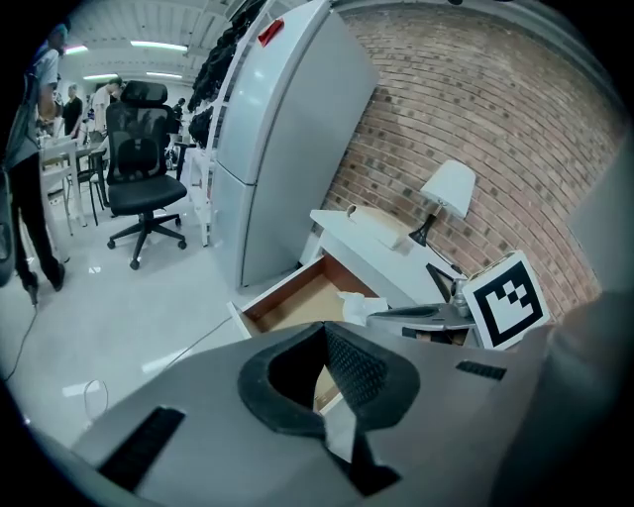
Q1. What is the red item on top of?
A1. The red item is on top of the tall fridge-like cabinet.

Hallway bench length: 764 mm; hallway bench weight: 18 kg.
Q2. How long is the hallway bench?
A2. The hallway bench is 764 mm long.

Q3. For this image, determine the depth of the surface at <323, 125>. Use mm. Format: JSON
A3. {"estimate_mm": 568}

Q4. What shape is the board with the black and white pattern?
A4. It is roughly square.

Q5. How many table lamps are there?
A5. One lamp

Q6. Say the depth of the surface at <201, 164>. Use mm. Format: JSON
A6. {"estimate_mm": 774}

Q7. The tall grey cabinet seen at <288, 140> is how far from the camera? Use mm. Format: JSON
A7. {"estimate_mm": 515}

